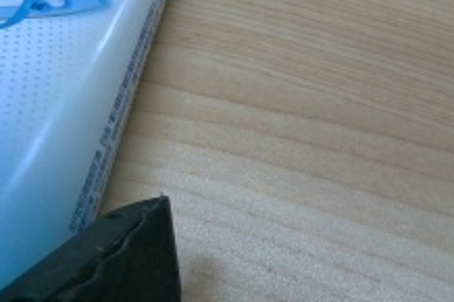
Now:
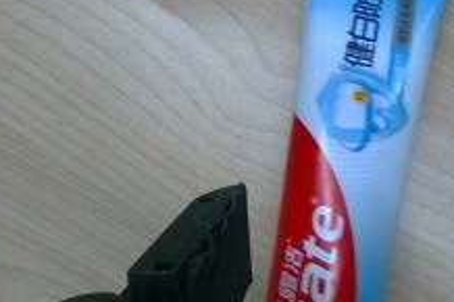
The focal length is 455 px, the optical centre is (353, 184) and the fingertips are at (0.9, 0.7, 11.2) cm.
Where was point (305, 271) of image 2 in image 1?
out of view
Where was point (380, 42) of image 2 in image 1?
out of view
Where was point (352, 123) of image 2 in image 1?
[1, 2]
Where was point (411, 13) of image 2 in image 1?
out of view
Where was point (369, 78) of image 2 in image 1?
out of view
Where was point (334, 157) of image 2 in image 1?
out of view
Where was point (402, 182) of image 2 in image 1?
[108, 81]
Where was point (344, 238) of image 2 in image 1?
out of view
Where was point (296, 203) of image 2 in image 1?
out of view
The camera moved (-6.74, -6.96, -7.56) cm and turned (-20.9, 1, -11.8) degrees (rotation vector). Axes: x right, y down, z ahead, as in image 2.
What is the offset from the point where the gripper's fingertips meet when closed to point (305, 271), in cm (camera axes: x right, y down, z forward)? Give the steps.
Match in image 1: out of view, so can't triangulate
Estimated depth ≈ 14.1 cm
Right of the camera = (x − centre x) × depth / focal length = (305 − 353) × 14.1 / 455 = -1.5 cm
Down from the camera = (y − centre y) × depth / focal length = (271 − 184) × 14.1 / 455 = 2.7 cm
From the fingertips = (right, down, depth) − fingertips = (-1.5, 2.7, 14.1) − (0.9, 0.7, 11.2) = (-2.4, 2.0, 2.9) cm
Between the fingers? no
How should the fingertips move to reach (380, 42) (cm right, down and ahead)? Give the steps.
Match in image 1: out of view, so can't triangulate
Estimated depth ≈ 16.3 cm
Right of the camera = (x − centre x) × depth / focal length = (380 − 353) × 16.3 / 455 = 1.0 cm
Down from the camera = (y − centre y) × depth / focal length = (42 − 184) × 16.3 / 455 = -5.1 cm
From the fingertips = (right, down, depth) − fingertips = (1.0, -5.1, 16.3) − (0.9, 0.7, 11.2) = (0.1, -5.8, 5.1) cm
Between the fingers? no
